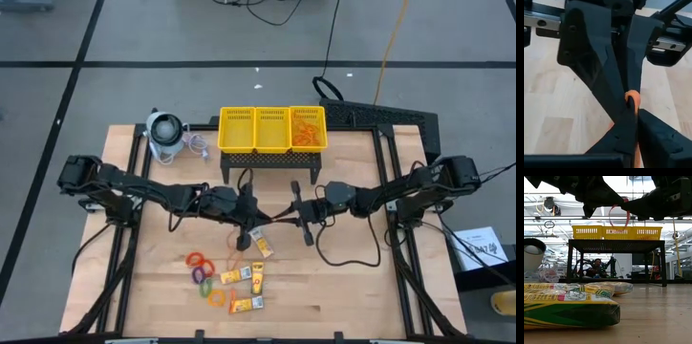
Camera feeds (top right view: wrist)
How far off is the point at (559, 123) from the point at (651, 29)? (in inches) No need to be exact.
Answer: 9 inches.
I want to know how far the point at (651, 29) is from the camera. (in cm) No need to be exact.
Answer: 13 centimetres.
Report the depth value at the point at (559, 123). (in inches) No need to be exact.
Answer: 12 inches.
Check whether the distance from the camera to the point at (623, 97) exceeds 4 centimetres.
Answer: Yes.
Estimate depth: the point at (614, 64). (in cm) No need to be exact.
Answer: 12 centimetres.
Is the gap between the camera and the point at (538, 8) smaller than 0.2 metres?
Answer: Yes.
